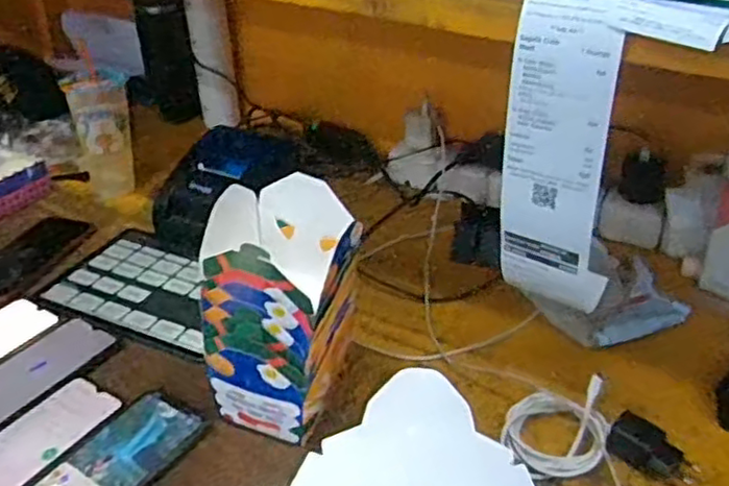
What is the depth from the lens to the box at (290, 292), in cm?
60.9
